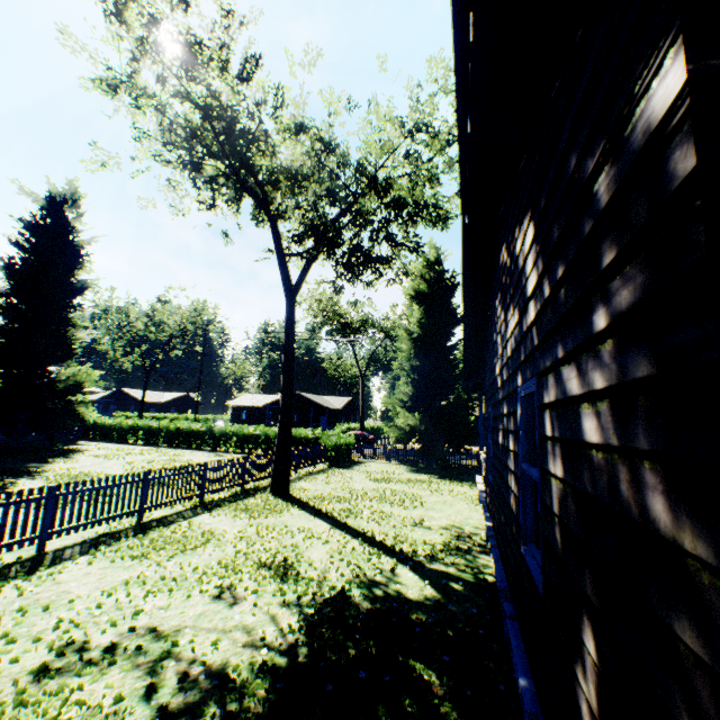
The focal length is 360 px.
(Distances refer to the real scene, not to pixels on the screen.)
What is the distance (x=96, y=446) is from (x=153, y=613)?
29029 millimetres

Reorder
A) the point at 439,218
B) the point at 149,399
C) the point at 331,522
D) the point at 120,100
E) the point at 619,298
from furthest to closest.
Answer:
the point at 149,399
the point at 120,100
the point at 439,218
the point at 331,522
the point at 619,298

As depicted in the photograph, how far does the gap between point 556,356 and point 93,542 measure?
10.3 meters

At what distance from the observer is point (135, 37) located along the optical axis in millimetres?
15227

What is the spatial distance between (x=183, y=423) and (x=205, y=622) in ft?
93.6

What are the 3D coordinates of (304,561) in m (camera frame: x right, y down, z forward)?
(-1.22, 4.43, 7.89)

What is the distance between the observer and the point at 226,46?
14.5 meters

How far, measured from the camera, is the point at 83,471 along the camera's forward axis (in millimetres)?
16781

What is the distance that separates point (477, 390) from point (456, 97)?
13441mm

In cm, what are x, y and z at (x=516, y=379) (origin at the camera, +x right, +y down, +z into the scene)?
(171, 21, 392)

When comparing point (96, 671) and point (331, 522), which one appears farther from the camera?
point (331, 522)

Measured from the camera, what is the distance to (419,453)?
24797 mm

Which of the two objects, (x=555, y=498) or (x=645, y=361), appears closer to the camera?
(x=645, y=361)

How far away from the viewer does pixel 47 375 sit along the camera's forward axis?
26453 mm

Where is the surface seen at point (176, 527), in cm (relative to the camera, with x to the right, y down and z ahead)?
(-494, 448, 966)

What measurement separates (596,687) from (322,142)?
61.8ft

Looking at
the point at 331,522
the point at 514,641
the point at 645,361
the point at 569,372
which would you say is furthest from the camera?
the point at 331,522

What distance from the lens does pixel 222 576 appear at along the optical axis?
686 centimetres

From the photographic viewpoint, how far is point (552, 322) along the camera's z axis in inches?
91.6

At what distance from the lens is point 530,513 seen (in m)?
3.49

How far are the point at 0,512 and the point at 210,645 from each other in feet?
32.8

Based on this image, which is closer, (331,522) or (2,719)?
(2,719)

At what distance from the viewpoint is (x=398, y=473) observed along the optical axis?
68.9 ft
